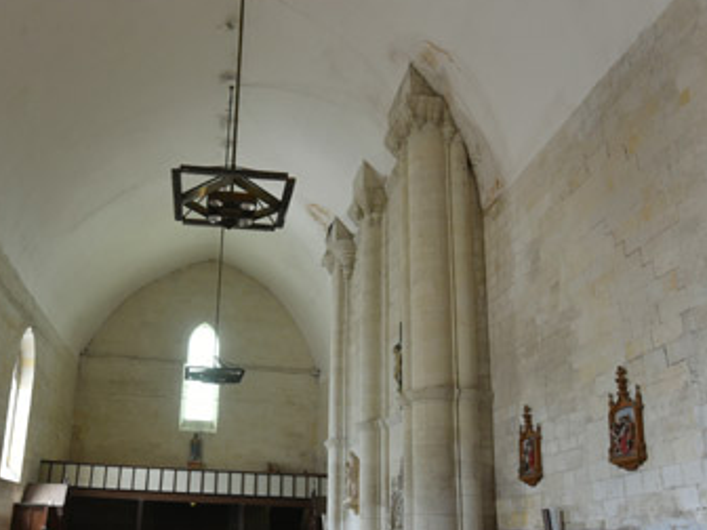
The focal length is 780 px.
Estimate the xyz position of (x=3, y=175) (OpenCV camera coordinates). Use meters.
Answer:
(-6.45, -1.64, 13.95)

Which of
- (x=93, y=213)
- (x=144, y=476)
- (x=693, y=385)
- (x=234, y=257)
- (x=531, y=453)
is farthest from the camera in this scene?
(x=234, y=257)

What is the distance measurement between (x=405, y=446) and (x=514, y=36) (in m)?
6.50

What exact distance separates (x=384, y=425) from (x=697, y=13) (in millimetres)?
10209

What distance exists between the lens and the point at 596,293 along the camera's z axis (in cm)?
959

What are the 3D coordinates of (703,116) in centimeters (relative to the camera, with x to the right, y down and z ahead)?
(327, -136, 793)

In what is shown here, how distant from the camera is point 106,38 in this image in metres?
13.5

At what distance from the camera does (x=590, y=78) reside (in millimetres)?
10156

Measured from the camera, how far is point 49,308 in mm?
20064

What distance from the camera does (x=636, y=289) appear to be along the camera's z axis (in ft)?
28.7

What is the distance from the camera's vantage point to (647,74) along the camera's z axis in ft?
29.5

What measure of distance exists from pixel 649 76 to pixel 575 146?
1.60 m

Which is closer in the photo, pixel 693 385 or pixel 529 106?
pixel 693 385

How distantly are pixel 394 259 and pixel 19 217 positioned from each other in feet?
25.2

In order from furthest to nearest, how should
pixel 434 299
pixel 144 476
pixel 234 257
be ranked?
pixel 234 257, pixel 144 476, pixel 434 299

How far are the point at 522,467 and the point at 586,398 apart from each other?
178 cm

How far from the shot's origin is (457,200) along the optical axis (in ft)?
44.2

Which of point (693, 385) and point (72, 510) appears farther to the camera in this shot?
point (72, 510)

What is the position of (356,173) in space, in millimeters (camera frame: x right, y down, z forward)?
(20, -1990, 17701)

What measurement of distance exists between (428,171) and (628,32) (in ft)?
15.2

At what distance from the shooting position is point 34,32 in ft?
39.4

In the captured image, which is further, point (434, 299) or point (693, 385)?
point (434, 299)

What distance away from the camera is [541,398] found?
35.0 feet
